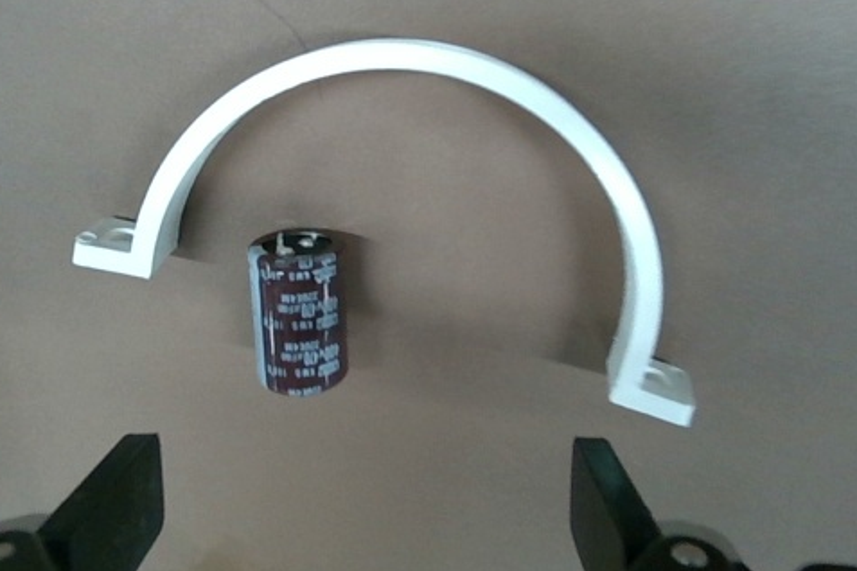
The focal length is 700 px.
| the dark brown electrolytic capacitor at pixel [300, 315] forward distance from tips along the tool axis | 49 millimetres. |
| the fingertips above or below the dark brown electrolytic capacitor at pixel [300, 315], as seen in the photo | Below. |
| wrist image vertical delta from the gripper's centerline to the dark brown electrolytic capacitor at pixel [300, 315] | Up by 27 millimetres. |
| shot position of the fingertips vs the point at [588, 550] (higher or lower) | Higher. |
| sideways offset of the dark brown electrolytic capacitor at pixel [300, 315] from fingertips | Left by 23 millimetres. |
